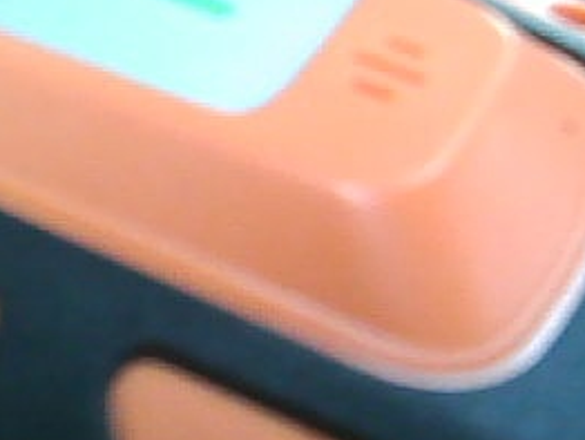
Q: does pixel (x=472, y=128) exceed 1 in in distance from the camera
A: Yes.
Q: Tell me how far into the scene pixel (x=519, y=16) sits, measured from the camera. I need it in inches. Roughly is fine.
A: Depth: 3 in.
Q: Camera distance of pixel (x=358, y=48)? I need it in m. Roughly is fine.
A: It's roughly 0.07 m from the lens.
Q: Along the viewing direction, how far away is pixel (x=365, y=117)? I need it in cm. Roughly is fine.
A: Around 6 cm.
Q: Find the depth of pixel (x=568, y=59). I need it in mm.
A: 70 mm, roughly.
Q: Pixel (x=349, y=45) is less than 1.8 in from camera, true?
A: No.
